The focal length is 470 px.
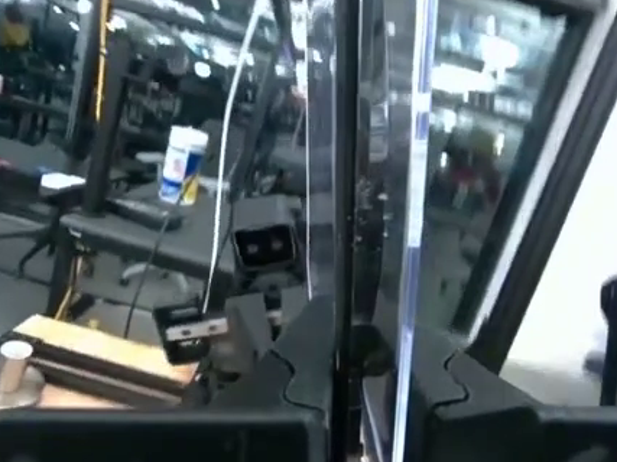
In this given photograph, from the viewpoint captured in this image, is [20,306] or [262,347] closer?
[262,347]

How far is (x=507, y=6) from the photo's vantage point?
11.425ft

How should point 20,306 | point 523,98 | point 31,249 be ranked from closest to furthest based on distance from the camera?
1. point 20,306
2. point 31,249
3. point 523,98

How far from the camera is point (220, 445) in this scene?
0.035 m

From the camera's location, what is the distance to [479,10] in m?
3.494

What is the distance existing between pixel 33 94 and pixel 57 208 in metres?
1.927

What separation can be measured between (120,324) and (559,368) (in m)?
3.103

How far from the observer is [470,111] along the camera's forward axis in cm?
369.0

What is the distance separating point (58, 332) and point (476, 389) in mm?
940

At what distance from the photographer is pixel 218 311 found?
36.5 centimetres

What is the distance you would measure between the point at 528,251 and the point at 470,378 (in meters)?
0.651

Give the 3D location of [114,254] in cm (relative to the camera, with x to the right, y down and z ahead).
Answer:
(-44.4, 5.4, 105.6)

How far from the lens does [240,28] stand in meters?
3.310

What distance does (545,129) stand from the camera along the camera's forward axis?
363.3 centimetres

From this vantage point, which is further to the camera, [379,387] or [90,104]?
[90,104]

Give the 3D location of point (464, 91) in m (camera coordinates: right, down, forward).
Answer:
(1.207, -1.083, 3.655)

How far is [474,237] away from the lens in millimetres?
3885

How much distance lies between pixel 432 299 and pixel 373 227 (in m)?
4.100

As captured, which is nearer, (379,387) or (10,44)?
(379,387)

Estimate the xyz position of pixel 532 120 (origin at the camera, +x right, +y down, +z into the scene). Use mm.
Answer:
(1744, -863, 3683)

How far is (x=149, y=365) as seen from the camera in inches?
32.78

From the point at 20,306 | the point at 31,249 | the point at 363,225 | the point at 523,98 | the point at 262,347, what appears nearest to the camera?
the point at 363,225

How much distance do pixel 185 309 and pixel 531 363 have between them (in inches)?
147.18
